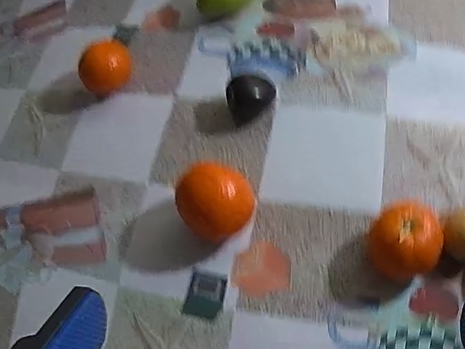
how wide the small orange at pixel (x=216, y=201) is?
38 millimeters
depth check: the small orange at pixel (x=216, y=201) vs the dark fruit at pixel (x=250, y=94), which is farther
the dark fruit
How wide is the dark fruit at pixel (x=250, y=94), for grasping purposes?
30 millimeters
